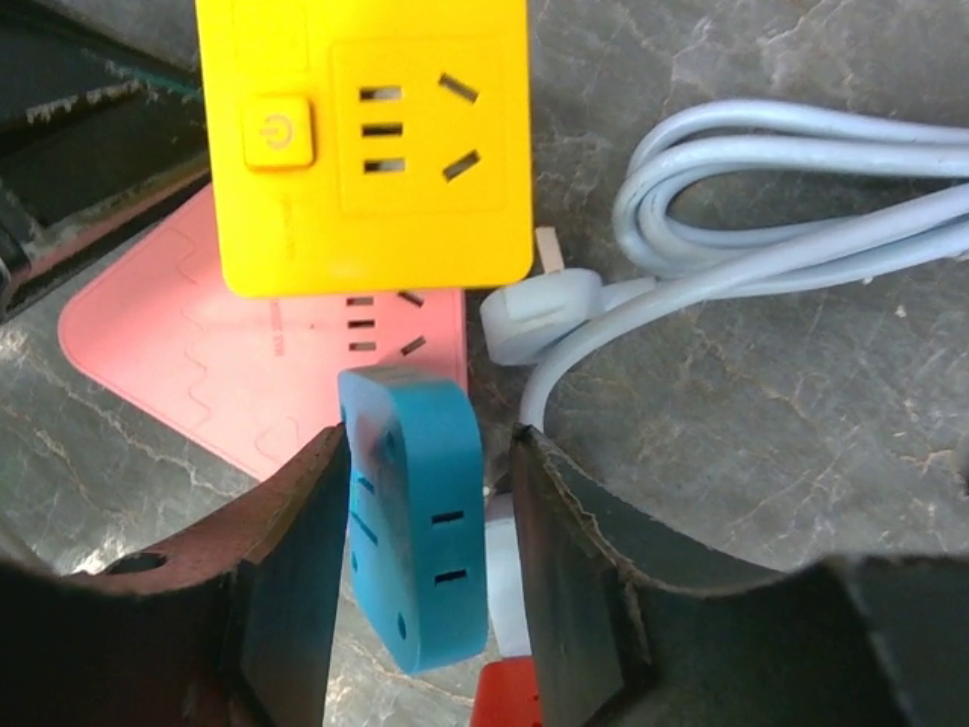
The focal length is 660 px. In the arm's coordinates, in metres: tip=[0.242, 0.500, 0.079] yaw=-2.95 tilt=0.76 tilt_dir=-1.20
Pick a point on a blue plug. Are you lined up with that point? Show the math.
Blue plug: pixel (415, 526)
Going straight down, the gripper lands at: (430, 439)
Gap right in the picture ~ 0.000 m
Gap up in the picture ~ -0.014 m
Picture right, in the arm's axes = (cos(yaw), sin(yaw)) = (cos(-2.95), sin(-2.95)) = (-0.982, -0.190)
Picture up, in the arm's axes = (-sin(yaw), cos(yaw)) = (0.190, -0.982)
Move = gap right * picture right + gap up * picture up = 0.000 * (-0.982, -0.190) + (-0.014) * (0.190, -0.982) = (-0.003, 0.014) m
New position = tip + move = (0.242, 0.500) + (-0.003, 0.014) = (0.239, 0.514) m
Length of the move = sqrt((-0.003)**2 + 0.014**2) = 0.014 m
Lined up (within 0.02 m)? 0.014 < 0.02, so yes
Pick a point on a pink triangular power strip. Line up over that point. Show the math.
Pink triangular power strip: pixel (224, 362)
Going straight down, the gripper lands at: (430, 439)
Gap right in the picture ~ -0.064 m
Gap up in the picture ~ 0.013 m
Picture right, in the arm's axes = (cos(yaw), sin(yaw)) = (cos(-2.95), sin(-2.95)) = (-0.982, -0.190)
Picture up, in the arm's axes = (-sin(yaw), cos(yaw)) = (0.190, -0.982)
Move = gap right * picture right + gap up * picture up = -0.064 * (-0.982, -0.190) + 0.013 * (0.190, -0.982) = (0.065, -0.001) m
New position = tip + move = (0.242, 0.500) + (0.065, -0.001) = (0.307, 0.499) m
Length of the move = sqrt(0.065**2 + (-0.001)**2) = 0.065 m
Lined up before the move (within 0.02 m)? 0.065 >= 0.02, so no
